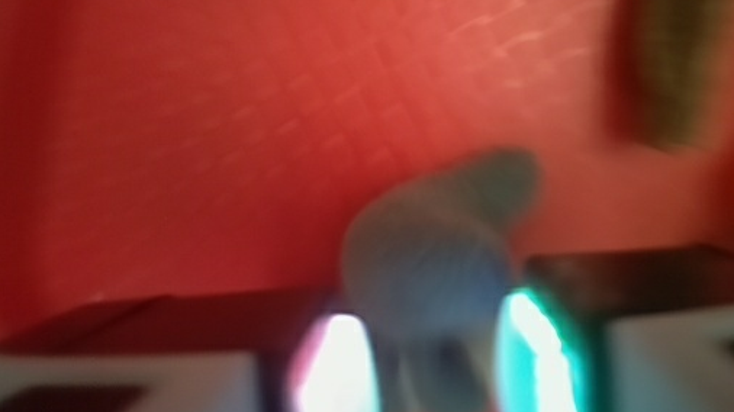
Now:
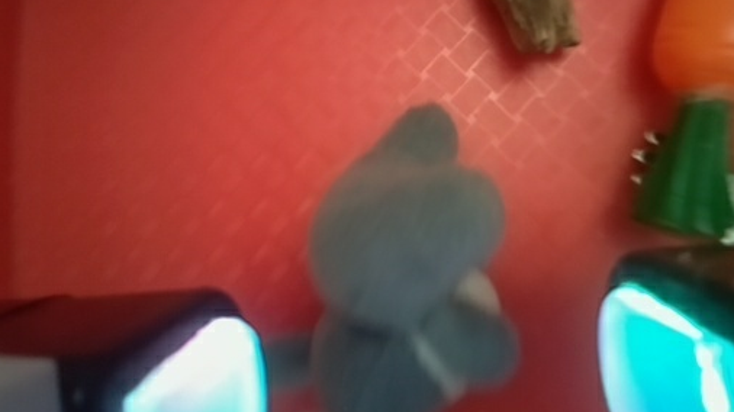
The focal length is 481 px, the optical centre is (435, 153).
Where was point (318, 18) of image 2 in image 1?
[441, 11]
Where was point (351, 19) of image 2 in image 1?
[477, 26]
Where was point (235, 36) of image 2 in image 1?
out of view
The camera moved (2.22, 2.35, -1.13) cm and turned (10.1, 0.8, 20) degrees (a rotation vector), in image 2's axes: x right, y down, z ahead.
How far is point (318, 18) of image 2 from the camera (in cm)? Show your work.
Same point in image 1: (441, 11)
Lens distortion: small
Corrected for the turn = (441, 11) rotated by (-10.1, -0.8, -20) degrees = (401, 105)
Disparity in y = 105 - 18 = 87 px
Pixels from centre = 105 - 153 = -48 px
Depth = (focal length · move down - pixels from centre · move ahead) / disparity = (481 · 2.35 - (-48) · (-1.13)) / 87 = (1130.35 - 54.24) / 87 = 1076.11 / 87 = 12.4 cm
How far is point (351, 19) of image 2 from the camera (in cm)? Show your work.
Same point in image 1: (477, 26)
Lens distortion: small
Corrected for the turn = (477, 26) rotated by (-10.1, -0.8, -20) degrees = (439, 107)
Disparity in x = 439 - 351 = 88 px
Pixels from centre = 439 - 435 = 4 px
Depth = (focal length · move right - pixels from centre · move ahead) / disparity = (481 · 2.22 - 4 · (-1.13)) / 88 = (1067.82 - (-4.52)) / 88 = 1072.34 / 88 = 12.2 cm
